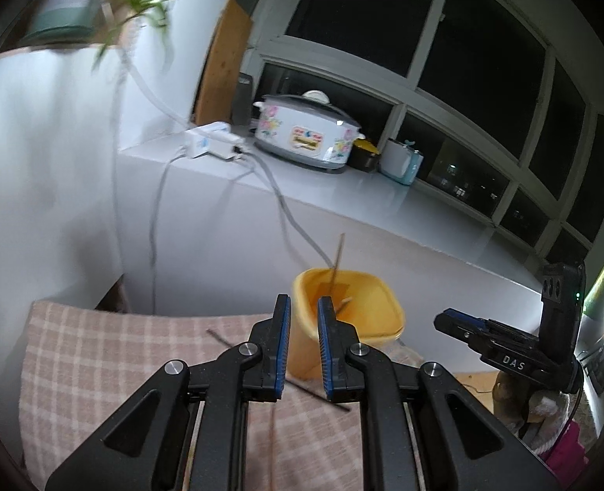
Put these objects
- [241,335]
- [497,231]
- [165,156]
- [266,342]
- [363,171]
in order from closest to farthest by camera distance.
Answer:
[266,342] < [241,335] < [165,156] < [363,171] < [497,231]

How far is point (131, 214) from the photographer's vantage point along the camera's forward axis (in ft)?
1.540

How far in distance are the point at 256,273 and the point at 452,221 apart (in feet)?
2.122

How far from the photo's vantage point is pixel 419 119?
0.965m

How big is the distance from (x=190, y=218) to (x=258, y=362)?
461 millimetres

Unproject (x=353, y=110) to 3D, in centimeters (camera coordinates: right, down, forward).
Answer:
(24.5, -64.6, 100.0)

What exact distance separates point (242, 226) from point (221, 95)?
1.836ft

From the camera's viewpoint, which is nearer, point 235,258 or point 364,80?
point 235,258

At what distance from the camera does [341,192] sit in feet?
1.675

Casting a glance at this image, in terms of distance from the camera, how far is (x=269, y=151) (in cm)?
58.1

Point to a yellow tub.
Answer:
[364,307]

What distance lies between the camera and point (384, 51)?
78.2 cm

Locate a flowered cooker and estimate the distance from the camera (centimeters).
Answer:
(305, 135), 53.9 centimeters

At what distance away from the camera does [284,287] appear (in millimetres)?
541

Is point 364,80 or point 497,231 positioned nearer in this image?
point 364,80

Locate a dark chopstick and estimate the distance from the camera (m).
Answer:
(312, 394), 0.291 m

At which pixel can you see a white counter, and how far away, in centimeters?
(341,206), 45.1 centimeters

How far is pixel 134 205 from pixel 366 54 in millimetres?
1089

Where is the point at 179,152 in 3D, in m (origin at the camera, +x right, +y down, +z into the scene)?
(-0.257, -0.193, 0.428)

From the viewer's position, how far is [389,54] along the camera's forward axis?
0.789 meters

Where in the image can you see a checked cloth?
[106,354]

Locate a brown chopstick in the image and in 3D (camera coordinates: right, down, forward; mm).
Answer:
(337, 260), at (67, 29, 457)

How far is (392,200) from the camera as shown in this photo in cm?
60.5
